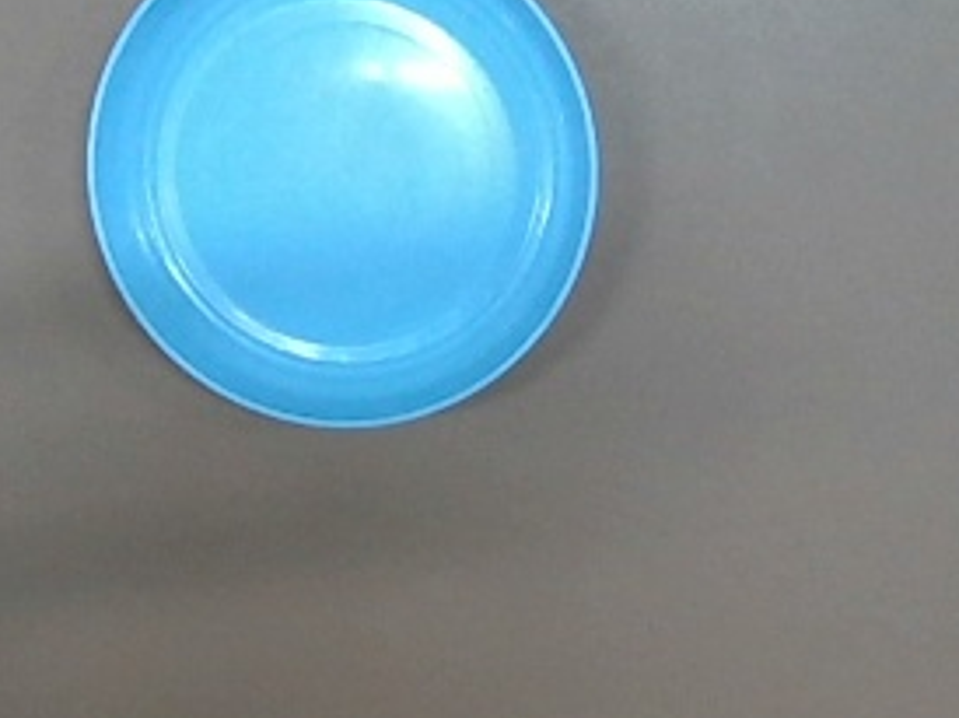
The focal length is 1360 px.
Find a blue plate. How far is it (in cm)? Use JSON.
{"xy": [341, 169], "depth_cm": 54.0}
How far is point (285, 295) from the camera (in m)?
0.553
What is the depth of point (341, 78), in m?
0.530
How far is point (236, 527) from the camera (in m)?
0.587
